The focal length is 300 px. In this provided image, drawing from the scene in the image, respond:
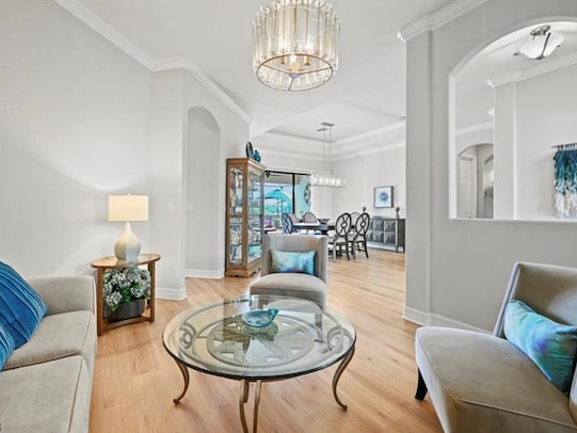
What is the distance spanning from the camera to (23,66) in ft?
6.87

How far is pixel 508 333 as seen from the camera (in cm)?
157

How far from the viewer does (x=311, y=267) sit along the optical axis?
3.06 meters

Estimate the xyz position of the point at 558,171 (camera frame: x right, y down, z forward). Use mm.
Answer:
(3295, -556, 3845)

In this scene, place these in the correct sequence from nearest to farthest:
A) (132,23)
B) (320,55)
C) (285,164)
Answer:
(320,55) → (132,23) → (285,164)

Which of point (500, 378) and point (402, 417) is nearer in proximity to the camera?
point (500, 378)

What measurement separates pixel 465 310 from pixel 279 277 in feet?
5.32

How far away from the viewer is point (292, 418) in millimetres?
1565

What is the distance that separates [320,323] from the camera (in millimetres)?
1908

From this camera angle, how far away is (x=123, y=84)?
314 centimetres

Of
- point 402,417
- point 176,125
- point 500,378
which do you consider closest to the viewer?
point 500,378

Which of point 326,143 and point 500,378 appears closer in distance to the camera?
point 500,378

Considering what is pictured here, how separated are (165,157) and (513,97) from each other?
4.56 m

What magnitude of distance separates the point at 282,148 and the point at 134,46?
209 inches

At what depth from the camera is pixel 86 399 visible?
3.88ft

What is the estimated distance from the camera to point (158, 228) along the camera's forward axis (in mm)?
3558

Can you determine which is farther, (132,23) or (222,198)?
(222,198)

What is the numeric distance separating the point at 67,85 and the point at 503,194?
524 cm

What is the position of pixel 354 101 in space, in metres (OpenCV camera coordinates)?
(1.12, -1.97, 5.17)

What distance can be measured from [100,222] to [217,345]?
2075mm

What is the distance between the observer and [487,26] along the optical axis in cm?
249

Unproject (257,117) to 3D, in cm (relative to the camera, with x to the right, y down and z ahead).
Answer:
(-61, -190, 569)

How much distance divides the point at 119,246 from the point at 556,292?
3.09m
